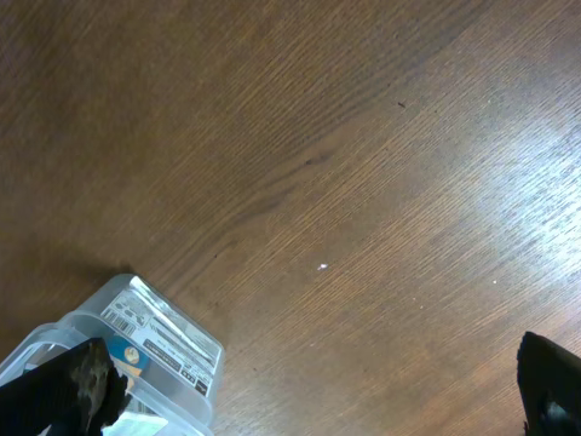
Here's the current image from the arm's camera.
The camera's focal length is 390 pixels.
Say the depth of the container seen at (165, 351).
270 millimetres.

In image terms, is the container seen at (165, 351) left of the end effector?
Yes.

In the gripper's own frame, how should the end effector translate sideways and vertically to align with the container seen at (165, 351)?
94 millimetres left, 126 millimetres down.

